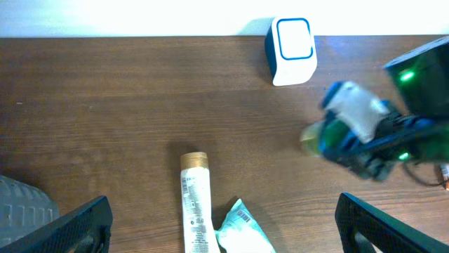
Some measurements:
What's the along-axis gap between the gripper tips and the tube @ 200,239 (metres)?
0.165 m
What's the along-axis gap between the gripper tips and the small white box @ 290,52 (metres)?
0.407 m
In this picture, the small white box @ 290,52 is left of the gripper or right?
Right
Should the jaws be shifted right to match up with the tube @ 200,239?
Nope
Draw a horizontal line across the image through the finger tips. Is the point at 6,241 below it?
Yep
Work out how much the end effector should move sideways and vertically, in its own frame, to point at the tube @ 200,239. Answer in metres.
0.039 m to the left / 0.236 m down
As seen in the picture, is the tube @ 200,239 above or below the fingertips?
Below
